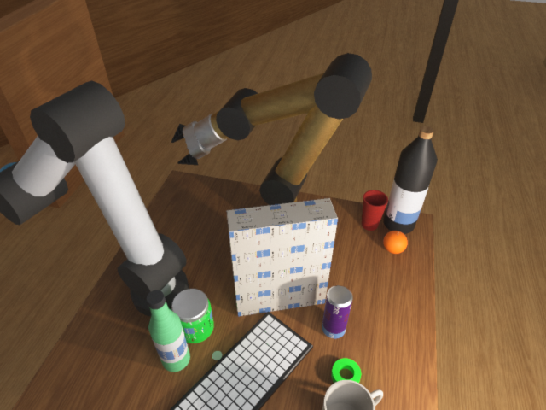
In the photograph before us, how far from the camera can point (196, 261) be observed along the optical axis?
1096 mm

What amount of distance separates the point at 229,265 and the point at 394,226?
460 mm

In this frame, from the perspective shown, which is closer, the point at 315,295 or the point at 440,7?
the point at 315,295

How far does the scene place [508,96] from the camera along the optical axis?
2982 mm

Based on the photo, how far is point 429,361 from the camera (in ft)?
2.963

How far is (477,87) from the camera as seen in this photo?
121.17 inches

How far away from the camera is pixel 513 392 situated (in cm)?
150.7

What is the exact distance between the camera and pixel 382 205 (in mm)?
1100

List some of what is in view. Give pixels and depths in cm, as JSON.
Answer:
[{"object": "bottle", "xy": [167, 333], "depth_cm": 78.9}, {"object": "box", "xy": [281, 254], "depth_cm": 85.2}]

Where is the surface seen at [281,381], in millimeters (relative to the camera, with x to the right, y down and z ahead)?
(16, 357, 859)

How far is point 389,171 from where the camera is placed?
2.393 metres

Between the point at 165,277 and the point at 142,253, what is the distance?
0.082 metres

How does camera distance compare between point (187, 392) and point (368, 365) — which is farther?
point (368, 365)

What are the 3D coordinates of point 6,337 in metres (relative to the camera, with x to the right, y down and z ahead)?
(-1.044, 0.519, 1.658)

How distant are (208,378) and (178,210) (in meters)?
0.520

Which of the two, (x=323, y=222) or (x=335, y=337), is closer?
(x=323, y=222)

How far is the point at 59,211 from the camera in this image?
2.161m

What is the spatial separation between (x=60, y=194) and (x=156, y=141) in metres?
1.788
